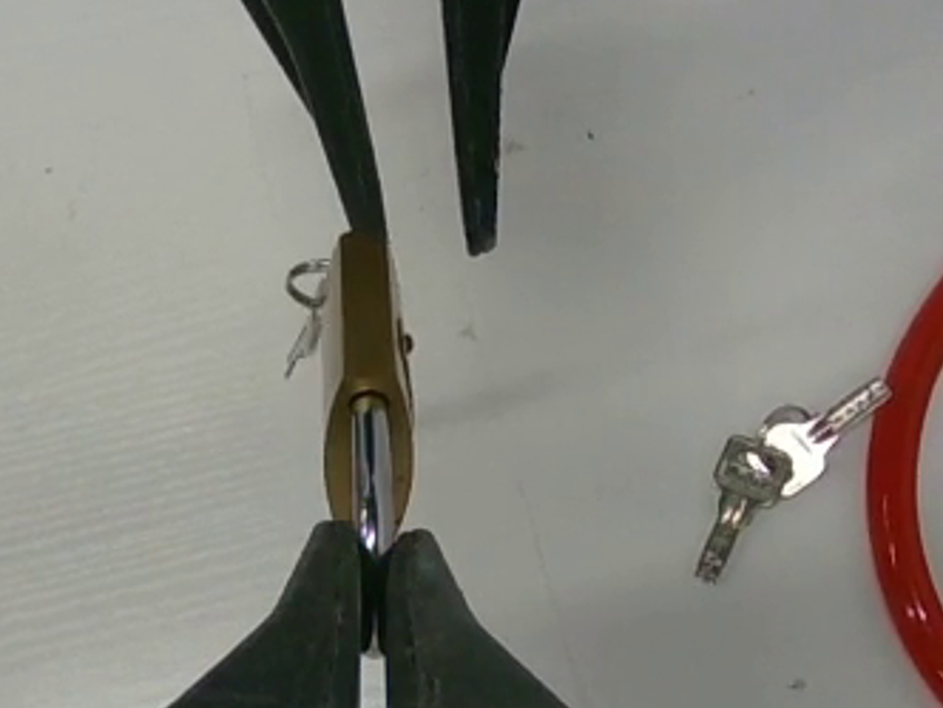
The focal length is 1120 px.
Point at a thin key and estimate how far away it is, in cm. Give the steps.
Location: (751, 470)
Opposite edges: (700, 578), (766, 446)
Size in the image = sqrt((766 - 700)^2 + (578 - 446)^2) = 148 px
Real size ≈ 4.1 cm
Depth = focal length * real size / size in the image = 1120 * 4.1 / 148 = 31.0 cm
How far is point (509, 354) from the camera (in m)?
0.317
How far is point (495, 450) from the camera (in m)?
0.309
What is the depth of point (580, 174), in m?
0.332
